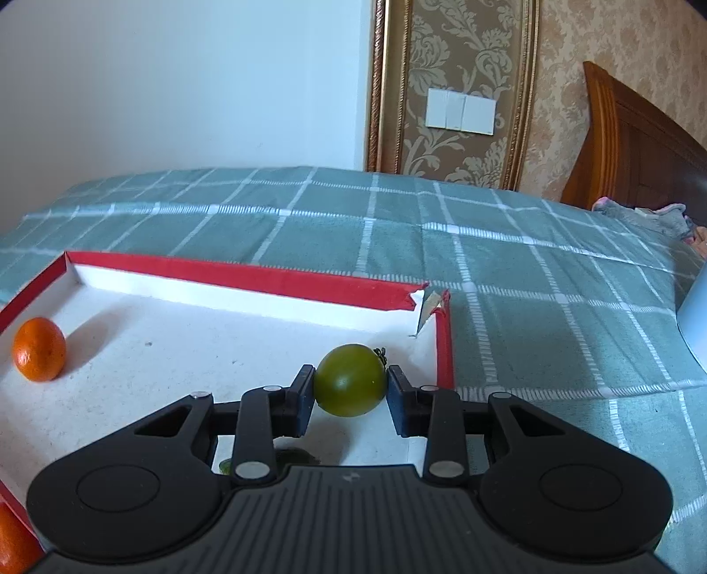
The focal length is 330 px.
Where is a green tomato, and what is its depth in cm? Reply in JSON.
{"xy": [349, 377], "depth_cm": 12.2}
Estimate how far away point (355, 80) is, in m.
0.636
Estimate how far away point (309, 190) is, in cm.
40.2
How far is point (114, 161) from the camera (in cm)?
63.5
